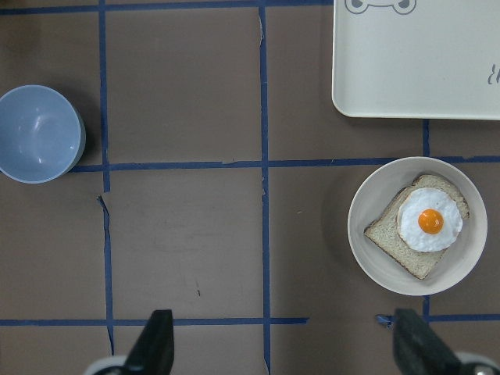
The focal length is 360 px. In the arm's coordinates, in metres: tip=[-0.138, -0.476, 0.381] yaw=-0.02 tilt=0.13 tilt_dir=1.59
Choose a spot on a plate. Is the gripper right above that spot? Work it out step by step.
Plate: pixel (367, 251)
Spot straight below the gripper: (264, 231)
Error right in the picture ≈ 0.150 m
Error up in the picture ≈ -0.031 m
Picture right, in the arm's axes = (cos(yaw), sin(yaw)) = (cos(-0.02), sin(-0.02)) = (1.000, -0.020)
Picture up, in the arm's axes = (-sin(yaw), cos(yaw)) = (0.020, 1.000)
Move = error right · picture right + error up · picture up = 0.150 · (1.000, -0.020) + (-0.031) · (0.020, 1.000) = (0.149, -0.034) m
Goal = tip + move = (-0.138, -0.476) + (0.149, -0.034) = (0.011, -0.510) m
Length of the move = √(0.149² + (-0.034)²) = 0.153 m
Lined up (within 0.02 m)? 0.153 ≥ 0.02, so no
